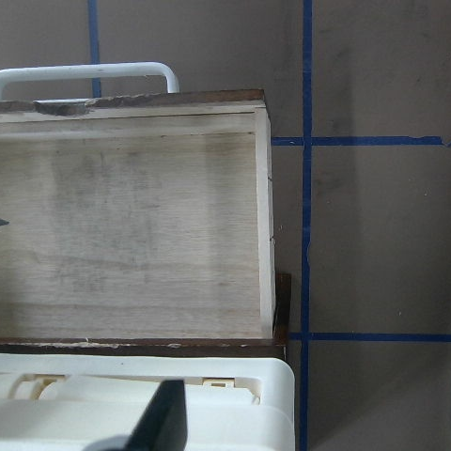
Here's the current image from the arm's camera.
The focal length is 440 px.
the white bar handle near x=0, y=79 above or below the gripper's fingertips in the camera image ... above
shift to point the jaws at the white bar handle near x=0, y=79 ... 25.4 cm left and 16.1 cm up
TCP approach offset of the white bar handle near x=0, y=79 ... 22.4 cm
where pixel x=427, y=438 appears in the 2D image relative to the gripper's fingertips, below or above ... below
